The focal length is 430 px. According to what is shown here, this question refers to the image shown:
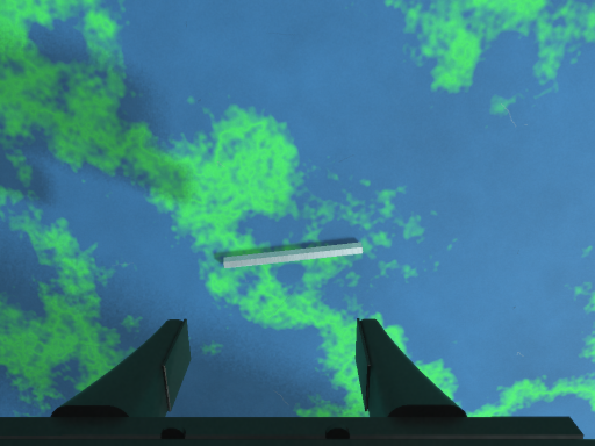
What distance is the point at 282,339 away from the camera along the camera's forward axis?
0.713 ft

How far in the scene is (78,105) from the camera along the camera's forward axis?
0.594 ft

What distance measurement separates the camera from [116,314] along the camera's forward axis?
0.214 metres

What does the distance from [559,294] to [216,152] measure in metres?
0.175

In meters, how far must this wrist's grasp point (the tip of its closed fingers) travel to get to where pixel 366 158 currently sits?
0.089

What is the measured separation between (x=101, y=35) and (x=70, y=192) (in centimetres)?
6.9

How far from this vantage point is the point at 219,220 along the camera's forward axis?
0.197 meters

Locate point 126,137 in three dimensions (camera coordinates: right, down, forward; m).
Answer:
(-0.074, -0.037, 0.185)

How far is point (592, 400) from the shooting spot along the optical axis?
0.744 ft

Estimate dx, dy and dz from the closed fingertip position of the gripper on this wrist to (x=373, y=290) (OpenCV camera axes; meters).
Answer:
(0.045, -0.005, 0.068)

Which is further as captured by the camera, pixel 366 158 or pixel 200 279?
pixel 200 279

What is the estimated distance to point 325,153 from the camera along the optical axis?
0.186 meters

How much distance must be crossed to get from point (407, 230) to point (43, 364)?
7.78 inches

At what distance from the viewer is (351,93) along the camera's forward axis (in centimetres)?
17.8

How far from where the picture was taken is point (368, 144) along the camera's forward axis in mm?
185

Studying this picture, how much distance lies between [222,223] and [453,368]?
0.140 m

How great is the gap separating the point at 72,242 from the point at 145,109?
73 millimetres

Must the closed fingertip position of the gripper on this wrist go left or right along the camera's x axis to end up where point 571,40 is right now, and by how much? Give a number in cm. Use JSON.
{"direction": "right", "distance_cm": 11.7}

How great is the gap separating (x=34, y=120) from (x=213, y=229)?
0.088 meters

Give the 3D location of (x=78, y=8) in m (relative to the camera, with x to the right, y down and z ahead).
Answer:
(-0.086, -0.084, 0.169)

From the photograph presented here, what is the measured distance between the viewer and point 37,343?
0.721ft

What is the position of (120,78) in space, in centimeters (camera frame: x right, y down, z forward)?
(-7.3, -6.0, 17.7)

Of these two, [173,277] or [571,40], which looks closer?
[571,40]
